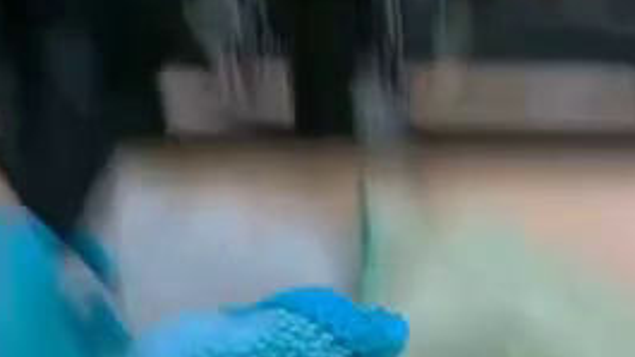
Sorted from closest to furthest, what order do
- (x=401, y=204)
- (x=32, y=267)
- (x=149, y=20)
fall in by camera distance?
1. (x=32, y=267)
2. (x=149, y=20)
3. (x=401, y=204)

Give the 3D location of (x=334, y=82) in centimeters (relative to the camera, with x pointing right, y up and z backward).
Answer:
(1.2, 7.7, -65.4)

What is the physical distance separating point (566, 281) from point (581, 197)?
17.4 cm

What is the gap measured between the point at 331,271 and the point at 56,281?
11.05 inches

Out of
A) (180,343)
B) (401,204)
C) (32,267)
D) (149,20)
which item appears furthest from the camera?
(401,204)

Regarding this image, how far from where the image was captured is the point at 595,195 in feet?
2.206

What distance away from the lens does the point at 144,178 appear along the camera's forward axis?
0.624 m

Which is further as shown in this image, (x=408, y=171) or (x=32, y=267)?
(x=408, y=171)

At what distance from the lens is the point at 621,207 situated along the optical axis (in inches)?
25.89

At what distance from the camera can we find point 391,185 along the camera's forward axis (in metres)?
0.656

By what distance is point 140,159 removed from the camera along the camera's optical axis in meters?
0.648

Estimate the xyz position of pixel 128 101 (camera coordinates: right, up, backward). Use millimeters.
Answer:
(-57, 23, -233)

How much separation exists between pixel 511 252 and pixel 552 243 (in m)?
0.085

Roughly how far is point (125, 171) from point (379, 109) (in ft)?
0.738

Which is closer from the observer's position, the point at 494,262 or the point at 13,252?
the point at 13,252

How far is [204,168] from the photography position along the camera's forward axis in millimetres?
651

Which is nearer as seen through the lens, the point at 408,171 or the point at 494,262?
the point at 494,262

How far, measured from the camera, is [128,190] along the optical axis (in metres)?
0.602

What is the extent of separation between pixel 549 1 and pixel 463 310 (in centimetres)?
194.7

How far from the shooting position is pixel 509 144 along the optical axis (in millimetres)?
725

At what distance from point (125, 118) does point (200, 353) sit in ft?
0.482

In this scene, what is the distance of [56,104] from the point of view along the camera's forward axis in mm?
208

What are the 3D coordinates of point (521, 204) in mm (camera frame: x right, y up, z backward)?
(160, -23, -645)
